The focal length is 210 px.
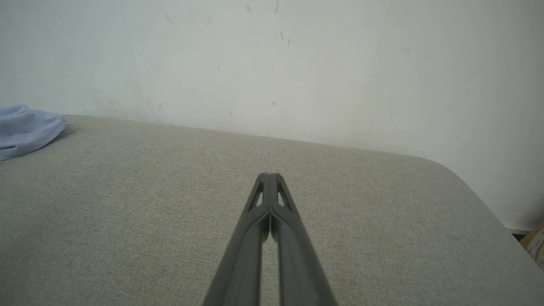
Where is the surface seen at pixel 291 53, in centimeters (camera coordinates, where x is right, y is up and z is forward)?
(5.2, 23.7, 50.6)

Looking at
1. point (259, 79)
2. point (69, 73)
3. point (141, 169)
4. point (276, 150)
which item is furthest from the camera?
point (69, 73)

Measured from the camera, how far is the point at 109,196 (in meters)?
0.290

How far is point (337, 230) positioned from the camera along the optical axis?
275mm

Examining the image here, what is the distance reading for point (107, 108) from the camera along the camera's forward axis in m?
0.687

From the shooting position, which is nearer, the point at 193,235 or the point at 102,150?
the point at 193,235

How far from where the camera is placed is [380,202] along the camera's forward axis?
32.7cm

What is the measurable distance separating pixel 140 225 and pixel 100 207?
7.1 cm

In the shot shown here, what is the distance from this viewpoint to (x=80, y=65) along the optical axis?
615 mm

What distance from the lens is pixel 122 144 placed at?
0.410 meters

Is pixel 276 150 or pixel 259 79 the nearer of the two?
pixel 276 150

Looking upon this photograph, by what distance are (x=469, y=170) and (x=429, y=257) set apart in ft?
1.737

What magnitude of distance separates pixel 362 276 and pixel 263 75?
479mm

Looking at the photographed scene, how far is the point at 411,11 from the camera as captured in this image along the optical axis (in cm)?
42.1

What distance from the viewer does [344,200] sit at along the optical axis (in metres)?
0.322

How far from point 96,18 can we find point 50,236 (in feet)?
1.881

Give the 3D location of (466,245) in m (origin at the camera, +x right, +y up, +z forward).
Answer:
(0.267, -0.128, 0.273)

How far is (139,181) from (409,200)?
1.413ft

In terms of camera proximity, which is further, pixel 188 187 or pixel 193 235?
pixel 188 187

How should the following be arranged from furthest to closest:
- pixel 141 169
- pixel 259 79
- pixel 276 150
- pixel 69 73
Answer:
pixel 69 73 > pixel 259 79 > pixel 276 150 > pixel 141 169

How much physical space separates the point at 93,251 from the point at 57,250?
0.043 meters

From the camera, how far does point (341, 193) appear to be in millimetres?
336

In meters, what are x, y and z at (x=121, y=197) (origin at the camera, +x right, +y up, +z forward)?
(-0.208, -0.064, 0.290)
